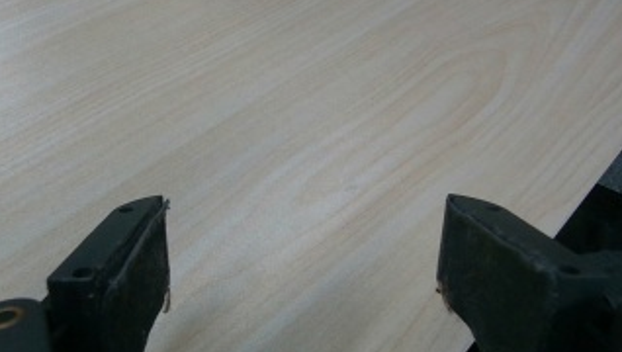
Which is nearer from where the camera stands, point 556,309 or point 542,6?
point 556,309

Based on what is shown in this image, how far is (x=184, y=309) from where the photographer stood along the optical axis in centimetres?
11.8

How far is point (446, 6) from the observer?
8.90 inches

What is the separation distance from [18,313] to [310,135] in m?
0.118

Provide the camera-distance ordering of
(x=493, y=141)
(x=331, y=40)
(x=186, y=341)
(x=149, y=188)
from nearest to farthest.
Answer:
(x=186, y=341) < (x=149, y=188) < (x=493, y=141) < (x=331, y=40)

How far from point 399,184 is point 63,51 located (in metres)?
0.144

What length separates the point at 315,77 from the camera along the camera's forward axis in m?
0.181

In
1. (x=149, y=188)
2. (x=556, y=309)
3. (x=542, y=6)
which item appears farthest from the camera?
(x=542, y=6)

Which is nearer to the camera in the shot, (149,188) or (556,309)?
(556,309)

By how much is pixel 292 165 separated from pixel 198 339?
6.7cm

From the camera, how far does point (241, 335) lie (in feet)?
0.382

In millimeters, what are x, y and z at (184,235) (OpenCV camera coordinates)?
(-40, 19, 130)

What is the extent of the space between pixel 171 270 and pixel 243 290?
23 millimetres

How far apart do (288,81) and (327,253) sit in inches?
3.06

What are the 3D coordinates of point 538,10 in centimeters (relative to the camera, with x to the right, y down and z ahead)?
(11.8, -8.6, 23.6)

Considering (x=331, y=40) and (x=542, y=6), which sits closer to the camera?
(x=331, y=40)

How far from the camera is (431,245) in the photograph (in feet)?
0.472

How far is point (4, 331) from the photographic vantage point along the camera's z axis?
2.10 inches

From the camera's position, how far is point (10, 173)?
0.132 meters

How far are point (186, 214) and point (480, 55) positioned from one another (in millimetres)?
154

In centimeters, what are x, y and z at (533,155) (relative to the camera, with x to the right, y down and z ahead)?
(8.7, -0.8, 17.5)

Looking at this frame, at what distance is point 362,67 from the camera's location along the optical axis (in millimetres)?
189

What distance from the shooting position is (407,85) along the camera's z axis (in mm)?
187
